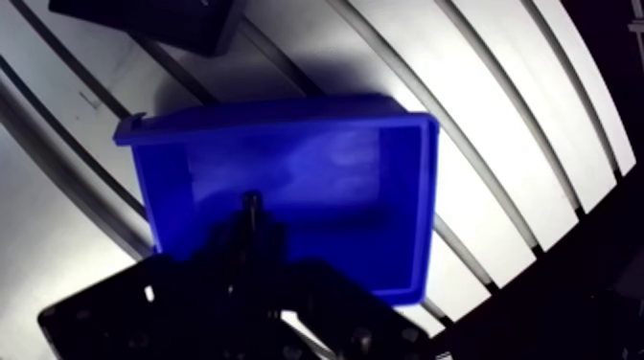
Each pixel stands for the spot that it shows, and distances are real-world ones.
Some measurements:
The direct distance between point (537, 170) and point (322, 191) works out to 0.159 m.
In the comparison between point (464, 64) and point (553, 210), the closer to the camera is point (464, 64).
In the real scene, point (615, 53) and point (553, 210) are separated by 1.283 m, point to point.
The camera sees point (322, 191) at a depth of 0.244 m.
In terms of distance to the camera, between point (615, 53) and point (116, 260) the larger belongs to point (615, 53).
